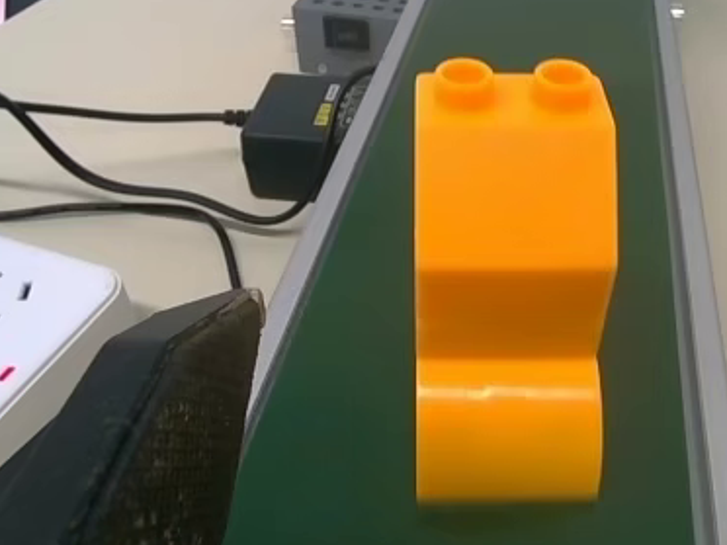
Prompt: From the camera's point of view, is the spot at column 284, row 26 or the spot at column 202, row 335 farther away?
Response: the spot at column 284, row 26

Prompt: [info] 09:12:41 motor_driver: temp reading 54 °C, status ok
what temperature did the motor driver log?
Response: the motor driver logged 54 °C.

Prompt: Which is nearer to the camera, would you say: the spot at column 679, row 65 or the block at column 507, row 284?
Response: the block at column 507, row 284

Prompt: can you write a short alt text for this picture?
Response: an orange toy brick with two studs sits on a dark green surface with grey edges.

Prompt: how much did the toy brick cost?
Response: can't tell from a photo

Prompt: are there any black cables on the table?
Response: yes, there are black cables on the left side.

Prompt: which one is more distant the spot at column 702, row 458 or the spot at column 59, row 313
Response: the spot at column 59, row 313

Prompt: How far is the spot at column 327, row 40 from where the picture was taken?
Response: 38.6 centimetres

